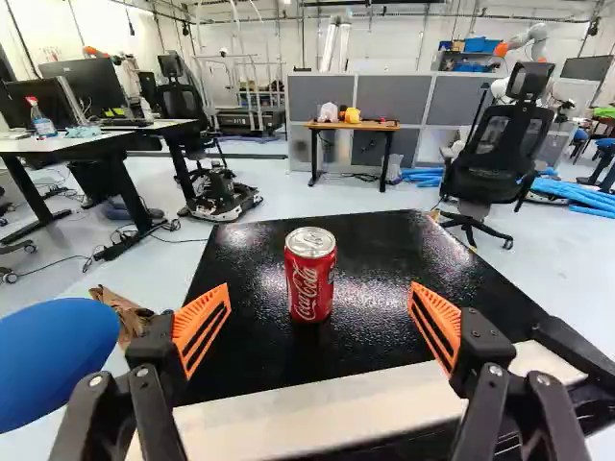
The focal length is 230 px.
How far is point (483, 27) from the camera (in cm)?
533.1
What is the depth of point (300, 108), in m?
2.899
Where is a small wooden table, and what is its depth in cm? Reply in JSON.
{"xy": [353, 126], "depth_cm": 230.9}
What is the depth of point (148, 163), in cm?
369.5
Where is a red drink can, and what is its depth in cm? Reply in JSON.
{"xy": [309, 275], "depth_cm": 23.7}
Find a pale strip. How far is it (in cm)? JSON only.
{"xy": [317, 416], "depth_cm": 20.1}
